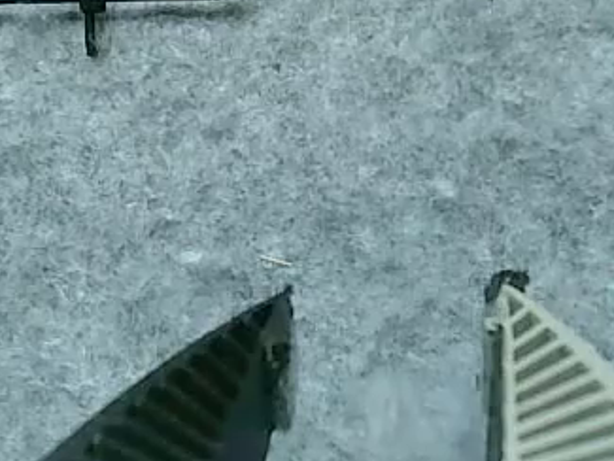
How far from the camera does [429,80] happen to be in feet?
0.53

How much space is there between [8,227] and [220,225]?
0.05m

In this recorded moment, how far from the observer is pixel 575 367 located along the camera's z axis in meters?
0.11

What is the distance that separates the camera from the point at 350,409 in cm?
16.7

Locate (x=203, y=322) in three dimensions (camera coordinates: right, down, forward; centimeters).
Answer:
(-2.1, 1.9, 17.5)

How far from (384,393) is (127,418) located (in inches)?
2.75

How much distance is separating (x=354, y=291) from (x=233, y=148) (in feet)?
0.12

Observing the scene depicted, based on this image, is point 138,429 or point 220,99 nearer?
point 138,429

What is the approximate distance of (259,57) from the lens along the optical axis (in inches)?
6.75

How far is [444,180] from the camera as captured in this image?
0.16 meters

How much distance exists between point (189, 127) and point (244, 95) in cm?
1.3

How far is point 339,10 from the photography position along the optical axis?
6.56 inches

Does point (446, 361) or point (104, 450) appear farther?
point (446, 361)

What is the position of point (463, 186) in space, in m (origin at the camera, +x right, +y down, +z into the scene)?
(0.030, -0.008, 0.160)

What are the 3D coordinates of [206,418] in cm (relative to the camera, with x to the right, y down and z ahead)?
(-1.3, 2.4, 10.9)

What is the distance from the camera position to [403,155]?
163 millimetres

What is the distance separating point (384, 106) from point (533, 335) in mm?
61

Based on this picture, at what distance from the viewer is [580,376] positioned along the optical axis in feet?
0.36

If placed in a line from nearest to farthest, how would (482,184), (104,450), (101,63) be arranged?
1. (104,450)
2. (482,184)
3. (101,63)

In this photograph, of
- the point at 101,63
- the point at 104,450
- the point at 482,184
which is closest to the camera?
the point at 104,450

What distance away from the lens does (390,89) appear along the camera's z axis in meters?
0.16

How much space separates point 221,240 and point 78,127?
0.04m
